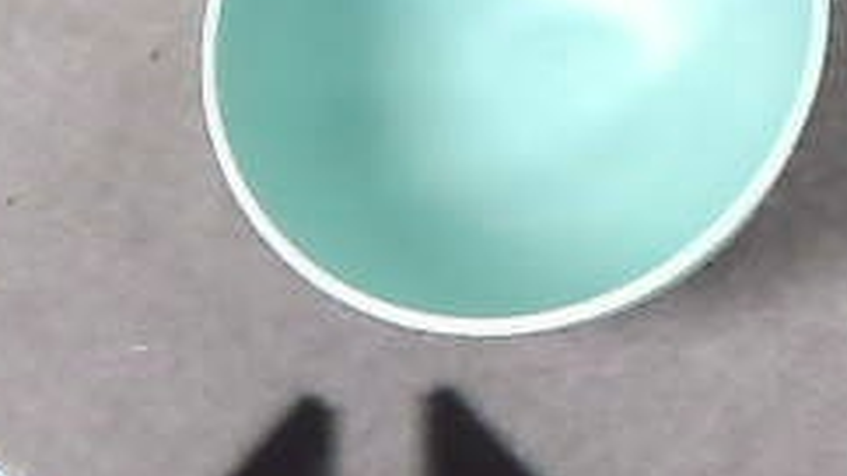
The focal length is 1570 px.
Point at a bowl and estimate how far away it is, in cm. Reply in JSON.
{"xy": [519, 8], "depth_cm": 34.9}
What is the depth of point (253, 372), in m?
0.348
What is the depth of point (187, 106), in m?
0.376
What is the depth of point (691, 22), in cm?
33.4
